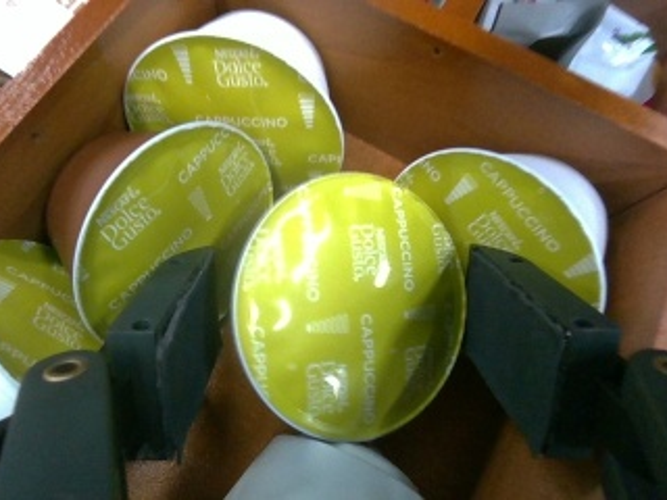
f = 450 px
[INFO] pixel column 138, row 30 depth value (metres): 0.096
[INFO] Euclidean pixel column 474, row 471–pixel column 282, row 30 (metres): 0.119
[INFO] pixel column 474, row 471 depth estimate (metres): 0.116
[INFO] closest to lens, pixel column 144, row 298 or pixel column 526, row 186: pixel column 144, row 298
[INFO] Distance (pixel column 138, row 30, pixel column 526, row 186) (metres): 0.088
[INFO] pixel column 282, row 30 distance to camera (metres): 0.107
